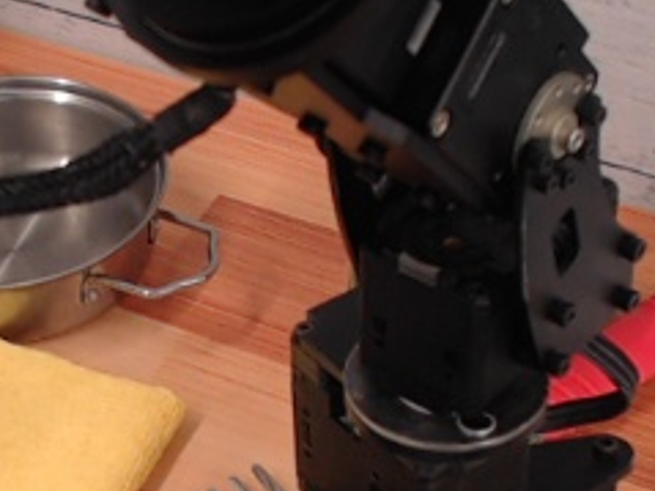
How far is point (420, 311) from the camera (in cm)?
30.5
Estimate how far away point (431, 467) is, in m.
0.320
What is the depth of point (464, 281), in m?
0.294
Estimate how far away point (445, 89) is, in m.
0.249
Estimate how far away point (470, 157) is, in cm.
25.9
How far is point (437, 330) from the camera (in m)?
0.304
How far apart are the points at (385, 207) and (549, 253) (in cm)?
4.4
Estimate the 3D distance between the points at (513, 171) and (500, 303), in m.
0.033
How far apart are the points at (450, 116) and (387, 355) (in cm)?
7.6
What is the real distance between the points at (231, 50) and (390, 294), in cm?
9.7
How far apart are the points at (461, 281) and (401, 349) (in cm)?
2.5
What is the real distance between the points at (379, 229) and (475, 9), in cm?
6.5
